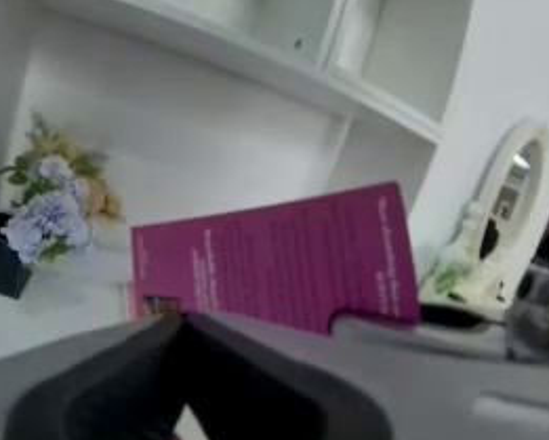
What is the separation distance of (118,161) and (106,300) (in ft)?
0.931

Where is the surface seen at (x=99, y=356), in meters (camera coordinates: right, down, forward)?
(-0.042, 0.038, 0.072)

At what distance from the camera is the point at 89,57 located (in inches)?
16.99

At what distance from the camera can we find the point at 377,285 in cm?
20.5

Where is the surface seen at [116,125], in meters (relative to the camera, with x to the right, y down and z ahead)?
(-0.281, -0.170, 0.507)

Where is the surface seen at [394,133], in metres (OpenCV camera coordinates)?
(0.251, -0.168, 0.655)

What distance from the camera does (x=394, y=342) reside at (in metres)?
0.178

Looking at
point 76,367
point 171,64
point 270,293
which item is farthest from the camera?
point 171,64

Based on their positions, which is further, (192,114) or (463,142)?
(463,142)

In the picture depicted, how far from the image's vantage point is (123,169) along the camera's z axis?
0.547m

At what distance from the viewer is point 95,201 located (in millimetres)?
487

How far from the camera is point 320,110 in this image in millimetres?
697

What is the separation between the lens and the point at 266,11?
0.522 m

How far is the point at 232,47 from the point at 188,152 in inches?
11.25

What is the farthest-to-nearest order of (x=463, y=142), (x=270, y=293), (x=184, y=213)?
(x=463, y=142) > (x=184, y=213) > (x=270, y=293)

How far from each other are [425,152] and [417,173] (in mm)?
42

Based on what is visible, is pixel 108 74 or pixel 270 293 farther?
pixel 108 74

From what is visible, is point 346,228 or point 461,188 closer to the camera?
point 346,228

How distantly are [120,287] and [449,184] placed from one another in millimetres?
1063

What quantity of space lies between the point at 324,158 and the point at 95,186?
0.510 meters

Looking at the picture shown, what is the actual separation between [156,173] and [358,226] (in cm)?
47.5

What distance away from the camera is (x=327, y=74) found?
39.9 centimetres

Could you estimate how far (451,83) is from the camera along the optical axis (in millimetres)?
543
